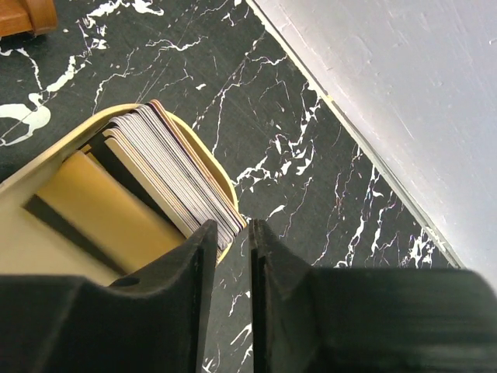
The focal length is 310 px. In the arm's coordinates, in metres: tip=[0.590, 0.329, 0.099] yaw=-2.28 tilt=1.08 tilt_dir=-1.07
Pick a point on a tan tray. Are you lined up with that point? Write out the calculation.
Tan tray: pixel (32, 249)
Spot straight below the gripper: (226, 223)
Gap right in the picture: about -0.080 m
Gap up in the picture: about -0.013 m
Picture right, in the arm's axes = (cos(yaw), sin(yaw)) = (cos(-2.28), sin(-2.28)) = (-0.651, -0.759)
Picture up, in the arm's axes = (-sin(yaw), cos(yaw)) = (0.759, -0.651)
Move = gap right * picture right + gap up * picture up = -0.080 * (-0.651, -0.759) + (-0.013) * (0.759, -0.651) = (0.042, 0.069) m
Target = tip + move = (0.590, 0.329) + (0.042, 0.069) = (0.632, 0.398) m
Distance to move = sqrt(0.042^2 + 0.069^2) = 0.081 m
Lined up (within 0.02 m)? 0.081 >= 0.02, so no
